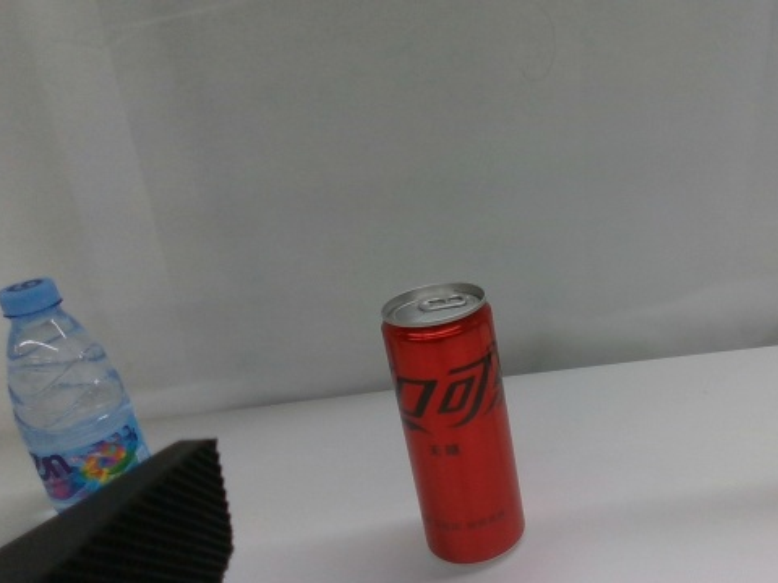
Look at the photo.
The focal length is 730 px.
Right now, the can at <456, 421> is 24.4 centimeters from the gripper tips.
